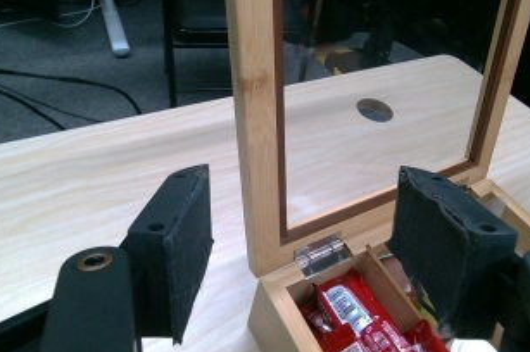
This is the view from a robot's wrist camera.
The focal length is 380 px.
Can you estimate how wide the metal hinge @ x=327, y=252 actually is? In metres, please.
0.018 m
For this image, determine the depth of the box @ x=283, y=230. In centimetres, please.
23.1 cm
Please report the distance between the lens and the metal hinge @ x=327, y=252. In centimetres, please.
25.0 cm
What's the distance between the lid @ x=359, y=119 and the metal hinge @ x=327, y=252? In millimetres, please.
89 mm
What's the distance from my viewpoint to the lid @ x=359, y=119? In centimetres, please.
23.5 cm
